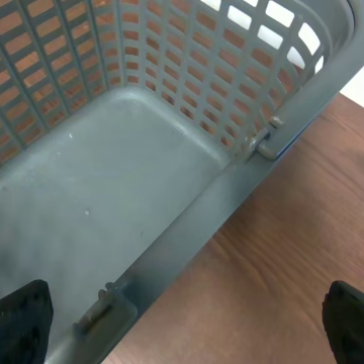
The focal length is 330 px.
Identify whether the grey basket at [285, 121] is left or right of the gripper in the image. Right
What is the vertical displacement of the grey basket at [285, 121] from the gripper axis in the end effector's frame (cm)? 2.7 cm up
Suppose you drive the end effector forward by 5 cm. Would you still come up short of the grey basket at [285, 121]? Yes
